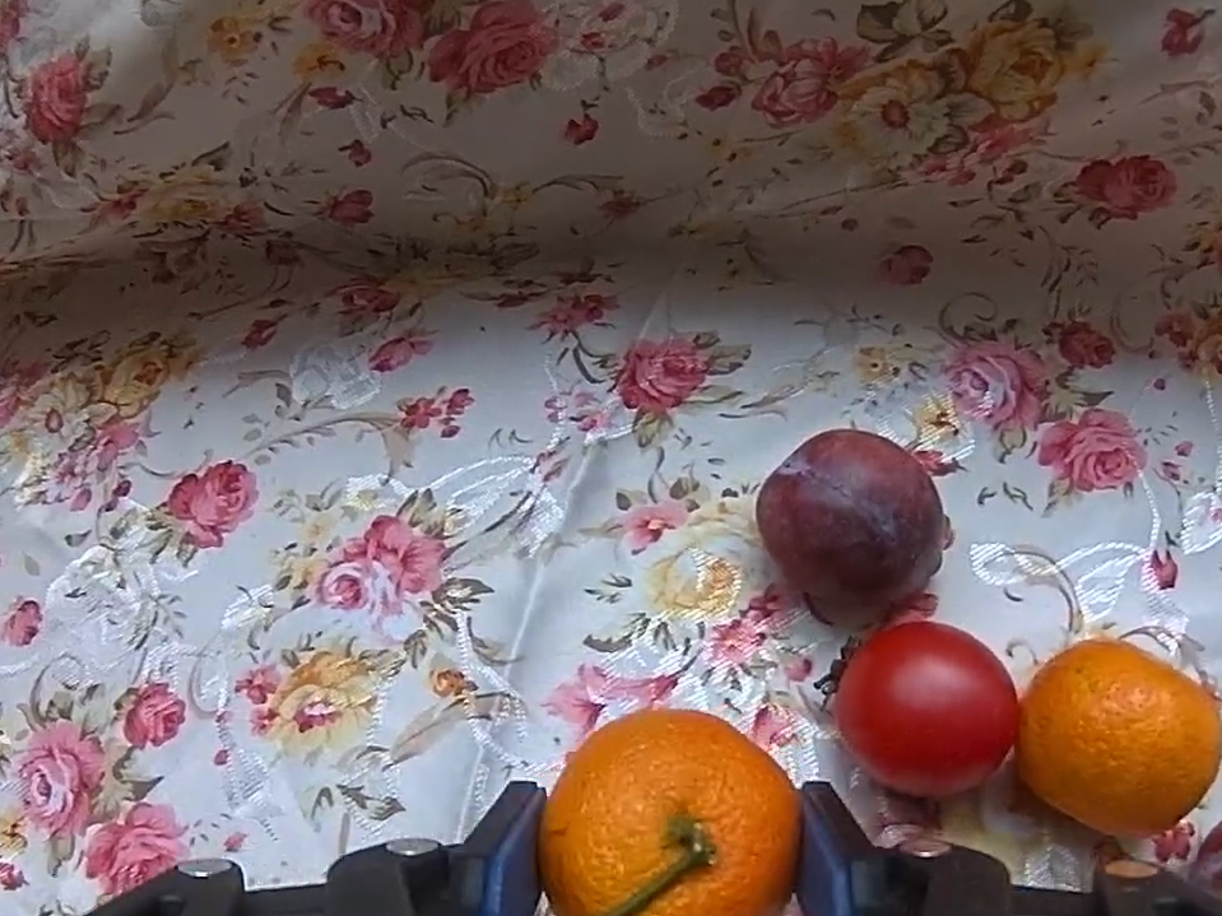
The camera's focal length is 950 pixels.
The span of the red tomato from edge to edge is 4 centimetres.
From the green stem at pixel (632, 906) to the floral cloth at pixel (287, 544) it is 14 centimetres.
